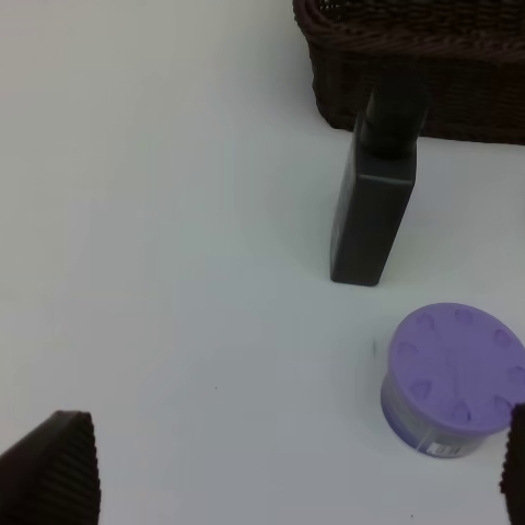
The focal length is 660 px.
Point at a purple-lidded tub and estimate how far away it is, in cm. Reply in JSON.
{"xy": [459, 369], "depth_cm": 34.9}
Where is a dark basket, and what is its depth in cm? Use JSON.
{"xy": [518, 71], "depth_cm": 45.4}
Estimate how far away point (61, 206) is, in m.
0.464
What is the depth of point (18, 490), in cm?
9.1
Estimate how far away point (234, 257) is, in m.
0.449
